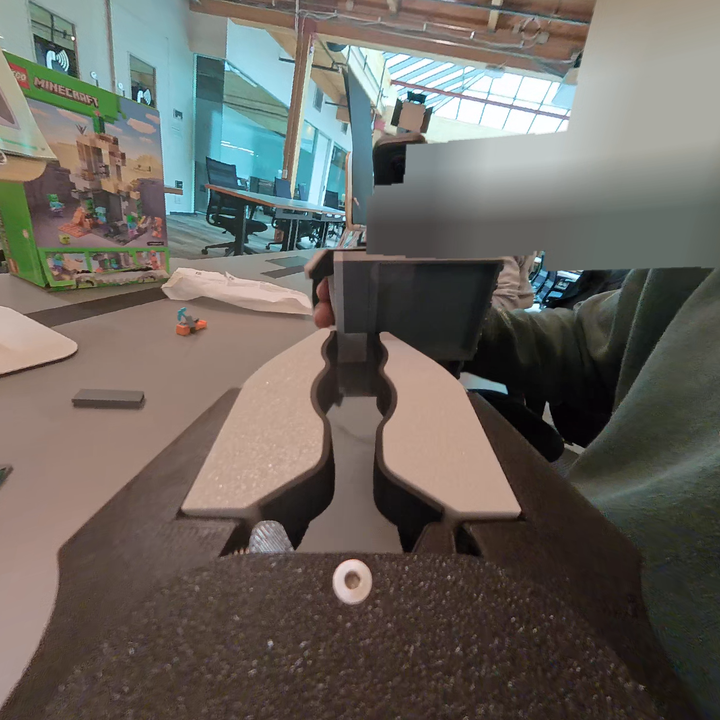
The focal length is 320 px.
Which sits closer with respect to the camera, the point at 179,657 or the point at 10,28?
the point at 179,657

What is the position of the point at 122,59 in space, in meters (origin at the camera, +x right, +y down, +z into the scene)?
(-3.009, -3.811, 4.052)

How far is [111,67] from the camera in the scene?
397.7 cm

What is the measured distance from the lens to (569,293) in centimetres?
127.0

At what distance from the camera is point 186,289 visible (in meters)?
0.53

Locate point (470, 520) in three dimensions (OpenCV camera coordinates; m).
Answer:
(0.021, 0.031, 0.063)

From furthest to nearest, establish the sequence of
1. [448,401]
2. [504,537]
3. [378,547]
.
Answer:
[378,547], [448,401], [504,537]

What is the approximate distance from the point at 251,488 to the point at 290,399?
0.093ft

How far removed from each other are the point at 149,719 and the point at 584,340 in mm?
463

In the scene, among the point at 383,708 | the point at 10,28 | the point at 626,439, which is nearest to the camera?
the point at 383,708

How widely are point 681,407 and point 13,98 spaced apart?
0.60 meters

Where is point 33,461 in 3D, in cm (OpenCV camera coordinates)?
(-22.5, 6.9, 22.2)

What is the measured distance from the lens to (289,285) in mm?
814

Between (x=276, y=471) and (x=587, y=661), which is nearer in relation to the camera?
(x=587, y=661)

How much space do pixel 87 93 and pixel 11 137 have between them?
0.18 metres

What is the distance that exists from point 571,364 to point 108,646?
1.493 feet

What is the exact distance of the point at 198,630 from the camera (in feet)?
0.14

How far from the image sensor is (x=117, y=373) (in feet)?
1.07

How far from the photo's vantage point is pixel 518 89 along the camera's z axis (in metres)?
4.97

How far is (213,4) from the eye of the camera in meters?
4.44

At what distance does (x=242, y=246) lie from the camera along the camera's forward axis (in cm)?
332.3

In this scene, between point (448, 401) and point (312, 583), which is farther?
point (448, 401)

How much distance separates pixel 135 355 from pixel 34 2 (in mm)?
5567
